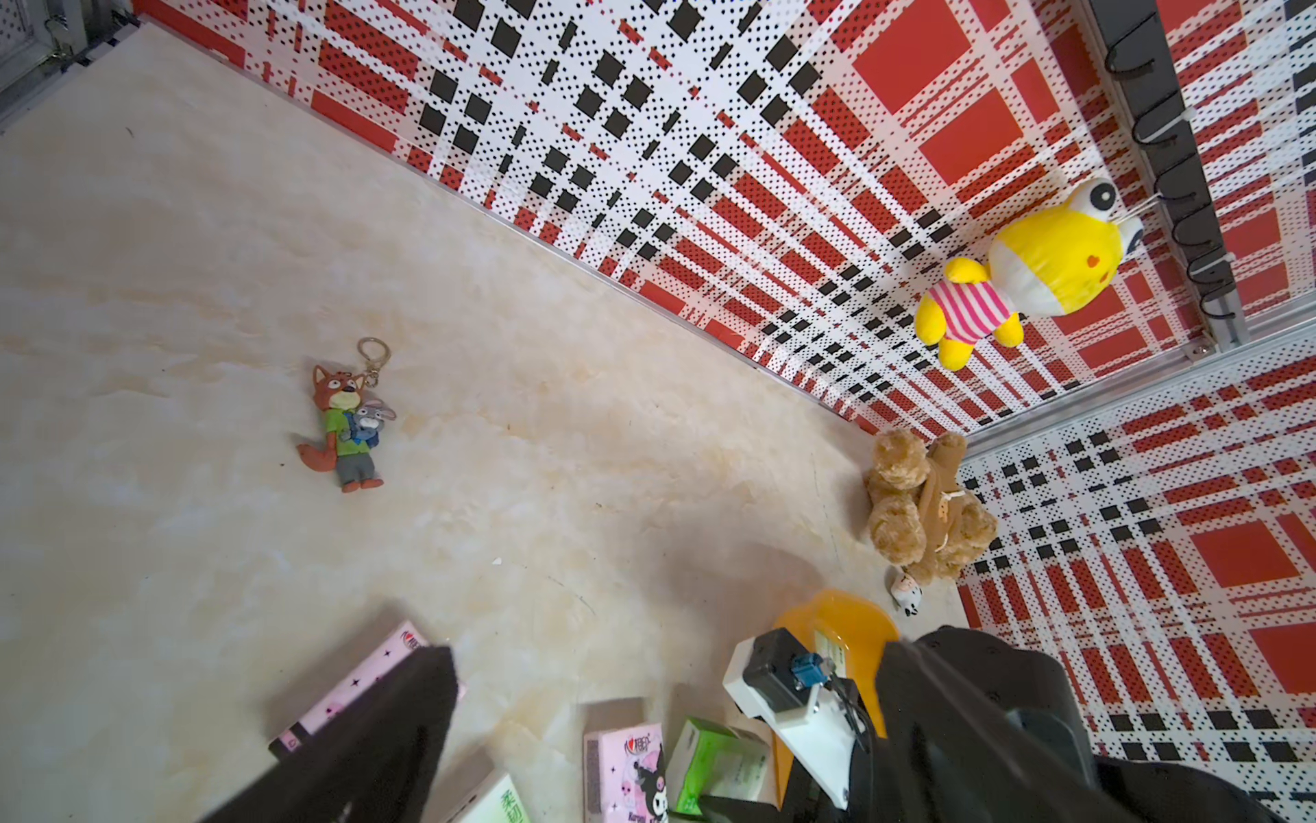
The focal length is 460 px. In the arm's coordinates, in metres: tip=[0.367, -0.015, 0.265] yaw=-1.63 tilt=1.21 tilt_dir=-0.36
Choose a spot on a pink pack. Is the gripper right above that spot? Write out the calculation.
Pink pack: pixel (624, 756)
Where the gripper would land: (384, 736)
Offset right in the image ≈ 0.146 m
Offset up in the image ≈ -0.008 m
Image right, in the arm's axes = (cos(yaw), sin(yaw)) = (cos(-1.63), sin(-1.63)) = (-0.059, -0.998)
Image up, in the arm's axes = (-sin(yaw), cos(yaw)) = (0.998, -0.059)
Move = offset right * image right + offset up * image up = 0.146 * (-0.059, -0.998) + (-0.008) * (0.998, -0.059) = (-0.017, -0.145) m
Target = tip + move = (0.367, -0.015) + (-0.017, -0.145) = (0.350, -0.160) m
Length of the move = sqrt((-0.017)^2 + (-0.145)^2) = 0.146 m
Lined up (within 0.02 m)? 0.146 >= 0.02, so no
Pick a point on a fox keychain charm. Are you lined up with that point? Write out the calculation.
Fox keychain charm: pixel (354, 418)
Where the gripper would land: (384, 736)
Offset right in the image ≈ -0.074 m
Offset up in the image ≈ 0.157 m
Image right, in the arm's axes = (cos(yaw), sin(yaw)) = (cos(-1.63), sin(-1.63)) = (-0.059, -0.998)
Image up, in the arm's axes = (-sin(yaw), cos(yaw)) = (0.998, -0.059)
Move = offset right * image right + offset up * image up = -0.074 * (-0.059, -0.998) + 0.157 * (0.998, -0.059) = (0.161, 0.065) m
Target = tip + move = (0.367, -0.015) + (0.161, 0.065) = (0.528, 0.050) m
Length of the move = sqrt(0.161^2 + 0.065^2) = 0.174 m
Lined up (within 0.02 m)? 0.174 >= 0.02, so no
